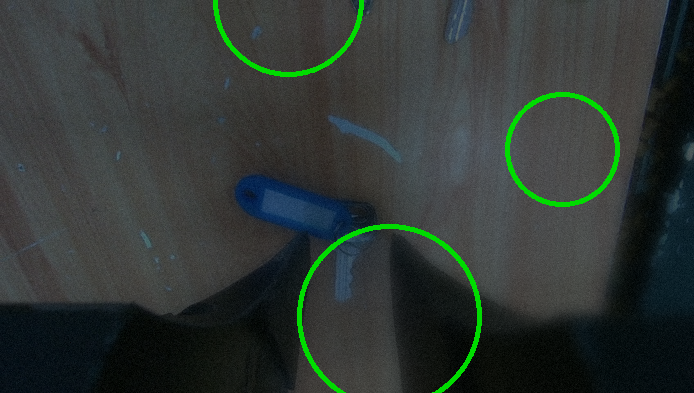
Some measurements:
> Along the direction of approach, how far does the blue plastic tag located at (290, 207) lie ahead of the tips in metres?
The fingertips would draw level with the blue plastic tag located at (290, 207) after a forward move of 0.005m.
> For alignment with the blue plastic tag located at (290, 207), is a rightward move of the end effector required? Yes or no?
no
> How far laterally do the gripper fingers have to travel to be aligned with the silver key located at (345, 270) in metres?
Taken left-right from the claw, the silver key located at (345, 270) is located 0.002m to the left.
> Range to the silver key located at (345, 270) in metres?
The estimated depth of the silver key located at (345, 270) from the camera is 0.162m.
